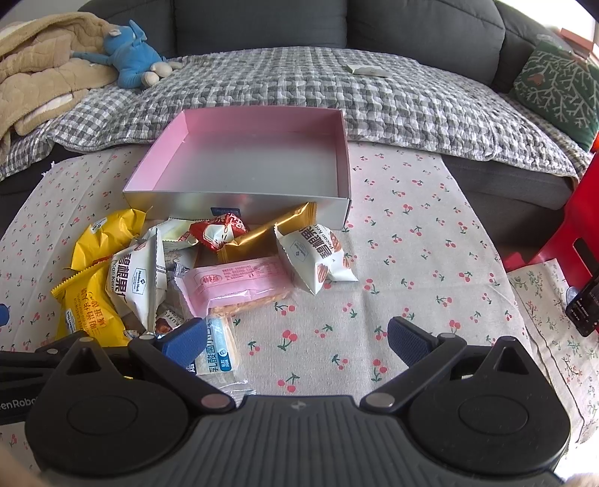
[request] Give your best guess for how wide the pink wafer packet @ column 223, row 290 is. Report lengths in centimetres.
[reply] About 3.8 centimetres, judging by the image.
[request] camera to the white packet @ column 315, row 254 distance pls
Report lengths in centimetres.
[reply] I'd estimate 21.3 centimetres.
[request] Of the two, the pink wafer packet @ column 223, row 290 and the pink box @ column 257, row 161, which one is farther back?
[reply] My answer is the pink box.
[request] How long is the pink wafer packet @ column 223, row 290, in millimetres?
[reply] I'd say 84 millimetres.
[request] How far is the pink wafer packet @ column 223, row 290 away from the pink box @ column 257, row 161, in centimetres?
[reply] Around 22.5 centimetres, point to point.
